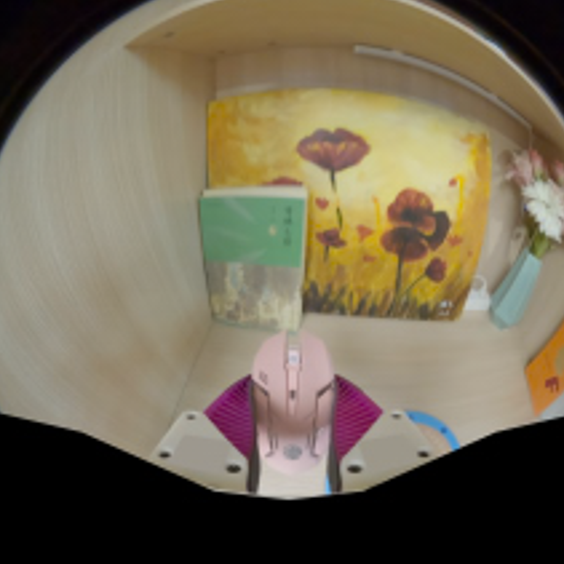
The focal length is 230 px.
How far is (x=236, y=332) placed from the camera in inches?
16.66

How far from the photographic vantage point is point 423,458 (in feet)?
0.179

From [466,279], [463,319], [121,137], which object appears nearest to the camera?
[121,137]

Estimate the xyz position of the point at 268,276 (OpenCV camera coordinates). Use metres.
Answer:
(-0.021, -0.009, 0.374)

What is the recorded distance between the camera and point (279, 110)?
11.37 inches

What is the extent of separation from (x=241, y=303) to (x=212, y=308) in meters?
0.067

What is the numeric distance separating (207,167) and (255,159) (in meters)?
0.088

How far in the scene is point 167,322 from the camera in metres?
0.298

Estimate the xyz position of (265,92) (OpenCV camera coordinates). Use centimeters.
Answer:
(-2.8, -30.1, 27.6)

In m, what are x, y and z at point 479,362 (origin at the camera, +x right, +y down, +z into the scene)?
(0.385, 0.154, 0.307)

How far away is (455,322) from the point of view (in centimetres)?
39.3

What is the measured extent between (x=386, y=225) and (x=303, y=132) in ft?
0.640

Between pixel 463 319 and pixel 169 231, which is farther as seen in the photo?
pixel 463 319

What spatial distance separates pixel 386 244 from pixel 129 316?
0.380 meters

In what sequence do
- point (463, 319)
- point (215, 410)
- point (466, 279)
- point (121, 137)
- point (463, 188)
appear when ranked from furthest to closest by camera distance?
point (463, 319) → point (466, 279) → point (463, 188) → point (121, 137) → point (215, 410)

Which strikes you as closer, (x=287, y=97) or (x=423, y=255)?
(x=287, y=97)

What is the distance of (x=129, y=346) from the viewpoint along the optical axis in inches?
8.65

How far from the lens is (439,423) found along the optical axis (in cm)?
24.1

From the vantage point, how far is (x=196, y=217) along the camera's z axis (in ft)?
1.154

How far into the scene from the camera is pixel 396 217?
0.328m

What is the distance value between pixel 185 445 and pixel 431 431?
0.345 metres

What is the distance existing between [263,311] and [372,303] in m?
0.199

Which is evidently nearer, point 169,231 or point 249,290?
point 169,231
